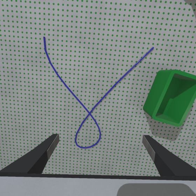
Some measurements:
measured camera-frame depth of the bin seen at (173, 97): 11.7 inches.
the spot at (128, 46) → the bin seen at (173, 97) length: 6.9 inches.
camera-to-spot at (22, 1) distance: 10.5 inches.
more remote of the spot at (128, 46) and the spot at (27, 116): The spot at (27, 116).
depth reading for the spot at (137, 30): 10.6 inches.
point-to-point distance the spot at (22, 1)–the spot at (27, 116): 11.2 inches.
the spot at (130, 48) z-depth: 11.0 inches.
